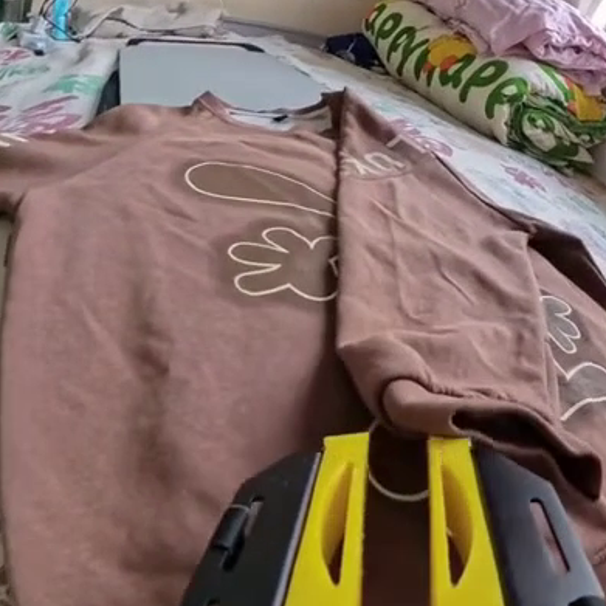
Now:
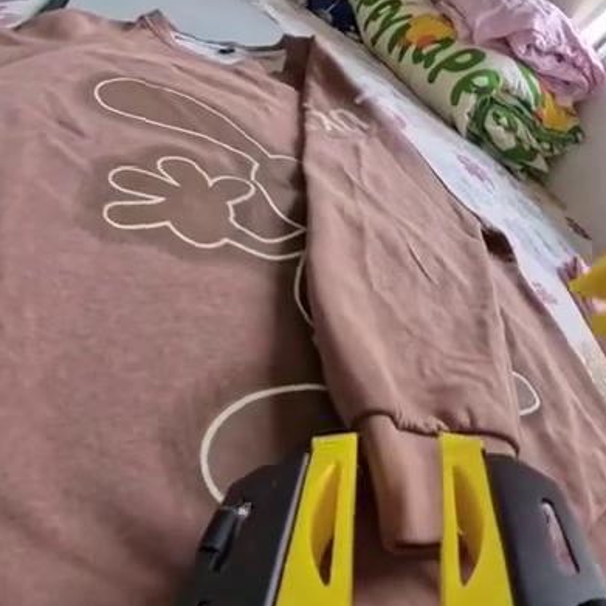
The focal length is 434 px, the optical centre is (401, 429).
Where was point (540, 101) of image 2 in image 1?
[569, 96]
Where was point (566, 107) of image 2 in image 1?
[596, 96]
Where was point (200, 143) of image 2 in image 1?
[292, 211]
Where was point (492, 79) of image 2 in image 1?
[519, 86]
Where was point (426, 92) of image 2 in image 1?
[462, 111]
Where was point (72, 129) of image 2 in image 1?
[181, 215]
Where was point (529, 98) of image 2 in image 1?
[558, 95]
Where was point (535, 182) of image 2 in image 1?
[583, 175]
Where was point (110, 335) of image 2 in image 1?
[273, 378]
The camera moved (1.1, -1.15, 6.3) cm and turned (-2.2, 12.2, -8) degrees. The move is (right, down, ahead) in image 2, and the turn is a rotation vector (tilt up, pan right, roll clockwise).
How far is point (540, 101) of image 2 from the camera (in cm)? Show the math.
Match in image 1: (569, 96)
Lens distortion: too large to triangulate
Estimated depth ≈ 123.3 cm
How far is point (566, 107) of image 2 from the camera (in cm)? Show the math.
Match in image 1: (596, 96)
Lens distortion: too large to triangulate
Estimated depth ≈ 133.5 cm
